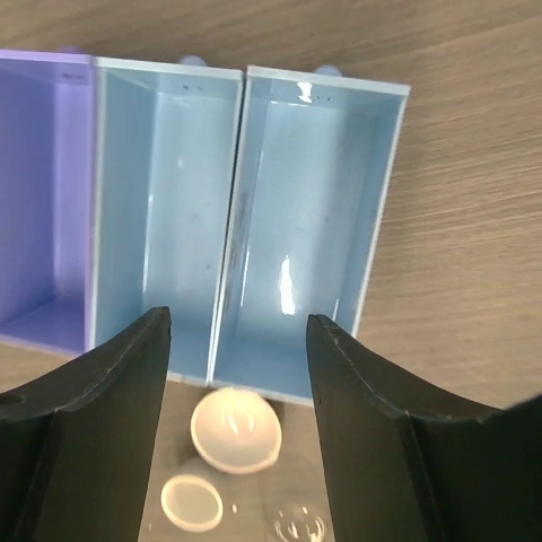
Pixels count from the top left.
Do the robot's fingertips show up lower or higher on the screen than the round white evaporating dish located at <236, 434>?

higher

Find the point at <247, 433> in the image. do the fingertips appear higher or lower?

higher

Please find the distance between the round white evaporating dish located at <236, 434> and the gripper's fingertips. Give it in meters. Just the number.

0.198

